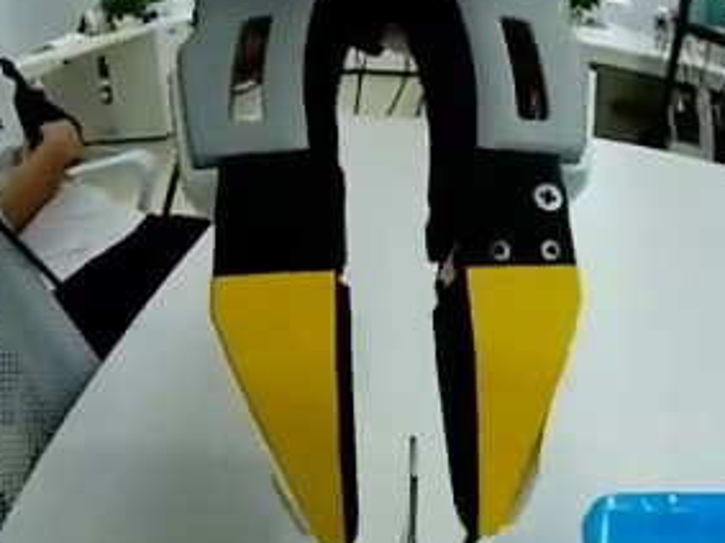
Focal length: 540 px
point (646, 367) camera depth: 26.4 cm
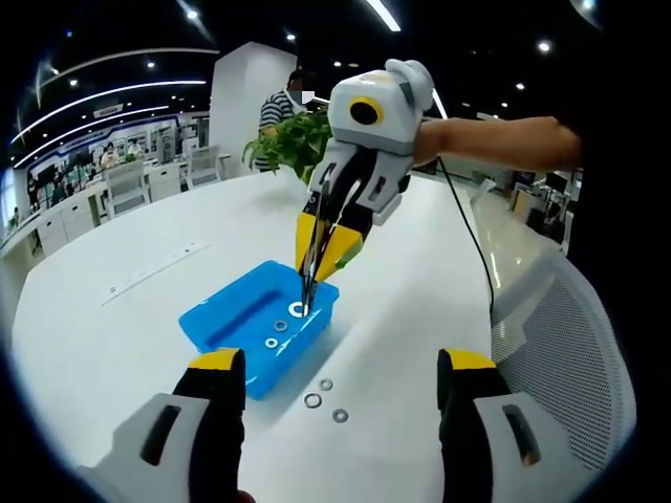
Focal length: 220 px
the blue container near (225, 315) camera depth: 25.4 cm
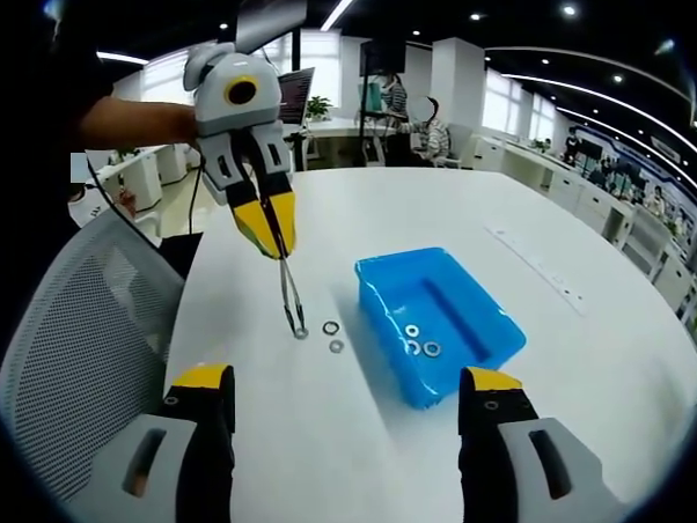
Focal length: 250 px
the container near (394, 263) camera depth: 28.7 cm
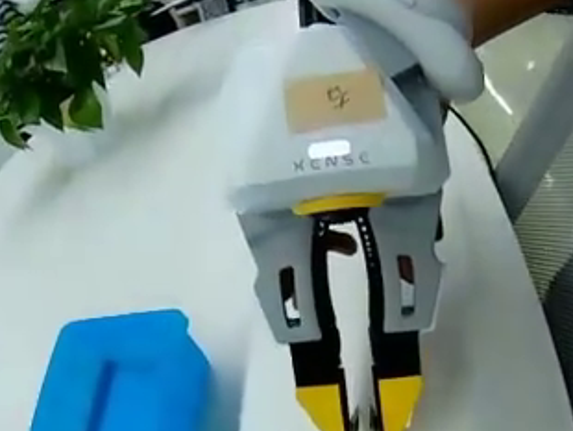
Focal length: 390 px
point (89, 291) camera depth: 37.2 cm
